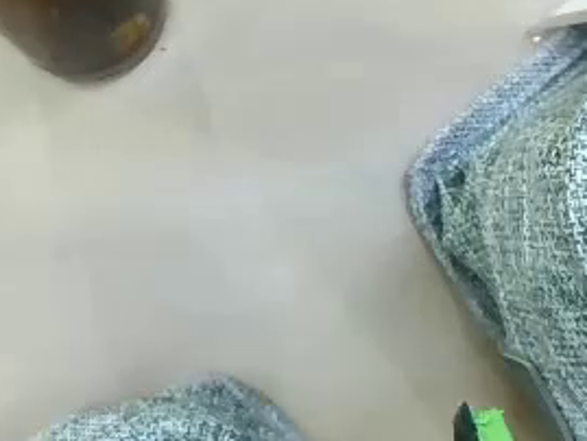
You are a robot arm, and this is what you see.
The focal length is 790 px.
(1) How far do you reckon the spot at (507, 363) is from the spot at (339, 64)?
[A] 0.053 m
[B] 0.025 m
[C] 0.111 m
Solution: [C]
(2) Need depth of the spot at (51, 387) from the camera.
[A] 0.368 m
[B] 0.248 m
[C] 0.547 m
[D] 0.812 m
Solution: [B]
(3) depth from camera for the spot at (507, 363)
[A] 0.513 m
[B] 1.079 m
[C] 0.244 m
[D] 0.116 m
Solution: [C]
